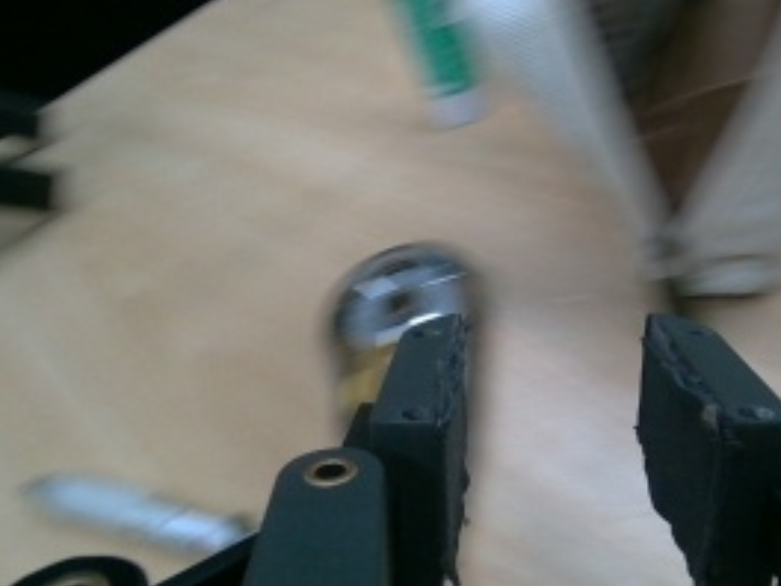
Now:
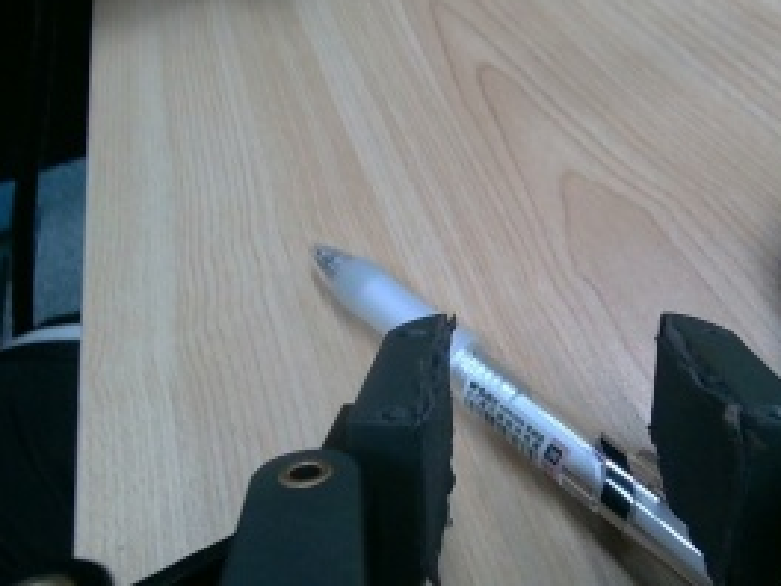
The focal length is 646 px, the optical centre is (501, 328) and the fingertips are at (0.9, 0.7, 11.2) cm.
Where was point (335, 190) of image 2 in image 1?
[44, 432]
